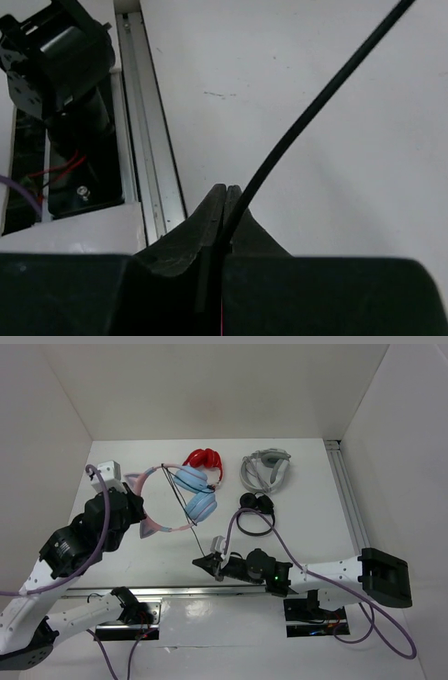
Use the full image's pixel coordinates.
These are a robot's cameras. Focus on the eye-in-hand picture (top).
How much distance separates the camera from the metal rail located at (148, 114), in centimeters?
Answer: 43.3 centimeters.
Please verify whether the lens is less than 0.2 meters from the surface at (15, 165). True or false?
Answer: False.
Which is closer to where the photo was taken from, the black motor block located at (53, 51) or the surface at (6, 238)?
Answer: The black motor block located at (53, 51).
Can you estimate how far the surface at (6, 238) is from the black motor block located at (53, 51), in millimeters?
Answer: 177 millimeters.
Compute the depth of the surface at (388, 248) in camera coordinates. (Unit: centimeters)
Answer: 32.6 centimeters.
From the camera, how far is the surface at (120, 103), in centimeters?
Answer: 43.7 centimeters.
